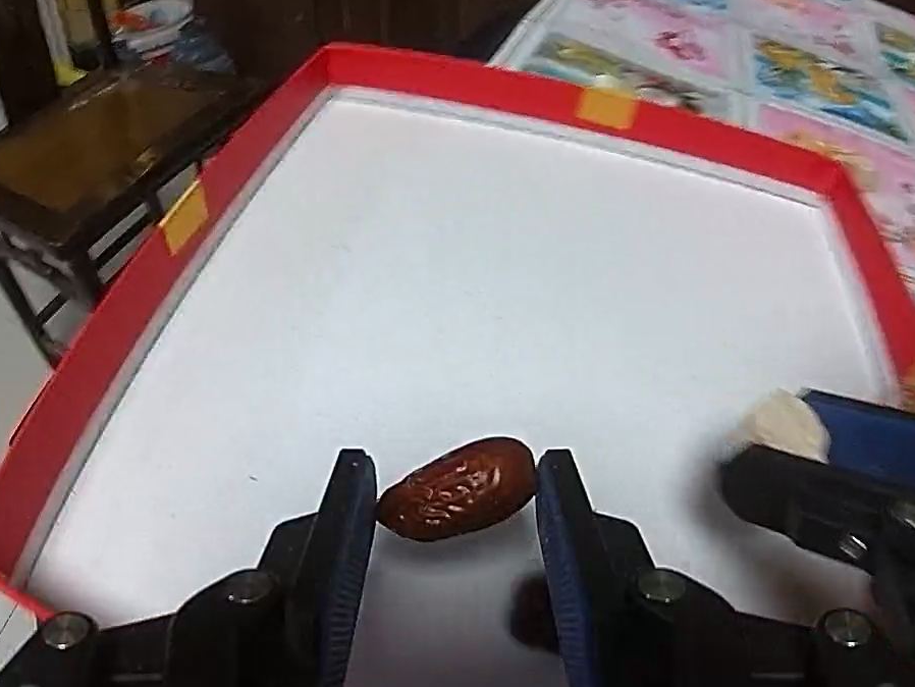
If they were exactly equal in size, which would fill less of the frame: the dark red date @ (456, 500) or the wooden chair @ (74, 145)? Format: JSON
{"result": "the wooden chair"}
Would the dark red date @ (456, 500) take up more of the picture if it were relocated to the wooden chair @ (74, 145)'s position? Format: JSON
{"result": "no"}
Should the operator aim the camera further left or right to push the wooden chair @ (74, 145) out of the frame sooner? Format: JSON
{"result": "right"}
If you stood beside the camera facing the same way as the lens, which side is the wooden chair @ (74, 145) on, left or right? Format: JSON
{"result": "left"}
